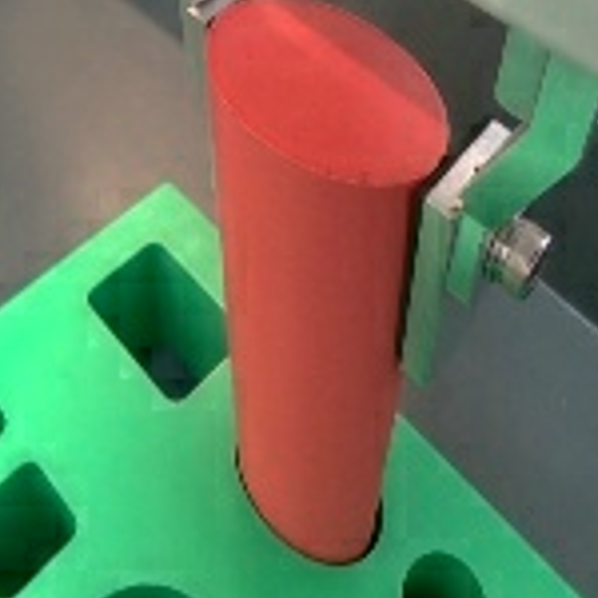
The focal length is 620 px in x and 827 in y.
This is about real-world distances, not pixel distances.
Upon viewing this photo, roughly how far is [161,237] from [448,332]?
155 mm

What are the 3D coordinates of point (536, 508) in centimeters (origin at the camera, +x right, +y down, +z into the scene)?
(10.2, 6.8, 26.2)

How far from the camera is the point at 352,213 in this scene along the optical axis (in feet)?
0.353

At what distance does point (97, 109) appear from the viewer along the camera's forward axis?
1.206 feet

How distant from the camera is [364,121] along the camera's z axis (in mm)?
113

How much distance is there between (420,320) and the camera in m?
0.122

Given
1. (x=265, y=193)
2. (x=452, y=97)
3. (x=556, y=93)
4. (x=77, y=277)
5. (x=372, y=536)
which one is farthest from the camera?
(x=452, y=97)

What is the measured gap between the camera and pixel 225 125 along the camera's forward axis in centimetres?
11.6

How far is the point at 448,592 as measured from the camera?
204mm

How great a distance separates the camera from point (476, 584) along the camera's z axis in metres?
0.192

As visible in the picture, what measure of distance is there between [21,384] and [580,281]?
261mm

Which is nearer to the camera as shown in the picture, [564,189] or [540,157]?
[540,157]

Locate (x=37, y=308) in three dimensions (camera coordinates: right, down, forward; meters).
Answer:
(-0.095, 0.003, 0.227)

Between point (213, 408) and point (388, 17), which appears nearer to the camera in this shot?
point (213, 408)

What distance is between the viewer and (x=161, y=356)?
28.0 centimetres

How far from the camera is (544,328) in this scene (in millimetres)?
315

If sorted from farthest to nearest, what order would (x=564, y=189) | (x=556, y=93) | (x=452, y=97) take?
1. (x=452, y=97)
2. (x=564, y=189)
3. (x=556, y=93)

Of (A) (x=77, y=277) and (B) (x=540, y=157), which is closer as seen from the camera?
(B) (x=540, y=157)

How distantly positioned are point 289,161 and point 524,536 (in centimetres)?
20.0

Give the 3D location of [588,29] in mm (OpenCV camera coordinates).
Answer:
(33, -23, 72)

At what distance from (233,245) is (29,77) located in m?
0.300

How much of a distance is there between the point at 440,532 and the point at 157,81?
0.908 ft

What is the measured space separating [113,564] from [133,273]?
0.317 ft
